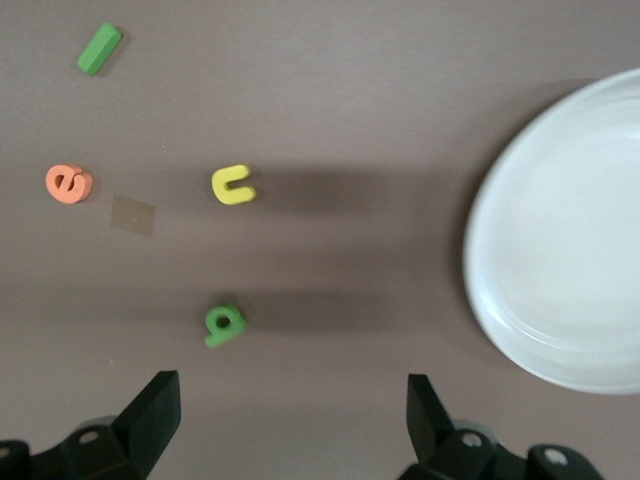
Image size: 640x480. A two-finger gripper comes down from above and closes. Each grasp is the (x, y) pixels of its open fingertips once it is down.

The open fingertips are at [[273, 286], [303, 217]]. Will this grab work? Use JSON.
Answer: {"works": false, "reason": "misses"}

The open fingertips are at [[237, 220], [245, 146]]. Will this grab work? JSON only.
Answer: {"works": true}

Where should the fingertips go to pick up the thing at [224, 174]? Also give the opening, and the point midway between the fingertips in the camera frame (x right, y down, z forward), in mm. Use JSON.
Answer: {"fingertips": [[201, 191], [268, 176]], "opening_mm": 46, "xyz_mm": [-57, -37, 251]}

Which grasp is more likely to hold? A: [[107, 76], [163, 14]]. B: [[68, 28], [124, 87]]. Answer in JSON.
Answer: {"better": "B", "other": "slips"}

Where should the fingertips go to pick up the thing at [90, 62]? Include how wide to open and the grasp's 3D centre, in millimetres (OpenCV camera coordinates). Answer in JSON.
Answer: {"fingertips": [[81, 30], [123, 70]], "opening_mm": 32, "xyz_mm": [-133, -116, 233]}

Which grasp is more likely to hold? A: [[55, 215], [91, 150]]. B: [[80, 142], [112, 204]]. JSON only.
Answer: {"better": "A", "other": "slips"}

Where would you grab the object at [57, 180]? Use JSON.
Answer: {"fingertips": [[59, 147], [84, 217]]}

